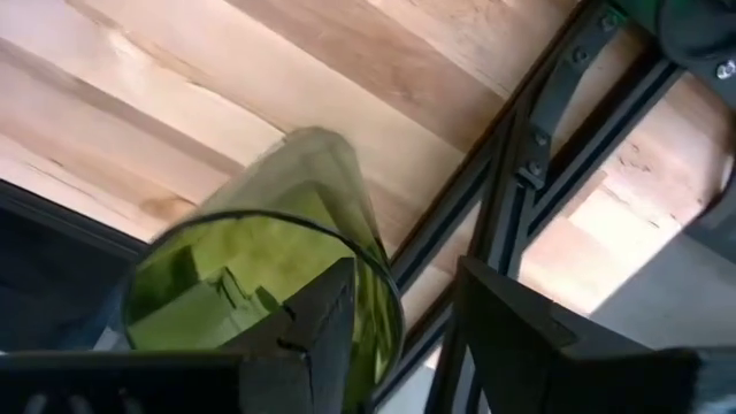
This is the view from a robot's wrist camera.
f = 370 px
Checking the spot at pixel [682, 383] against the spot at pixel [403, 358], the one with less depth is the spot at pixel [682, 383].
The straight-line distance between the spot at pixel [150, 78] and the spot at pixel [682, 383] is 275 mm.
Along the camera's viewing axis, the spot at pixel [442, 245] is 265 mm out.
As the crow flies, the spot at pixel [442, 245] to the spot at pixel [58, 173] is 270 mm.
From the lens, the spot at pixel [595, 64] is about 232 mm away.
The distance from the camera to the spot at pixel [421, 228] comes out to 270 mm.
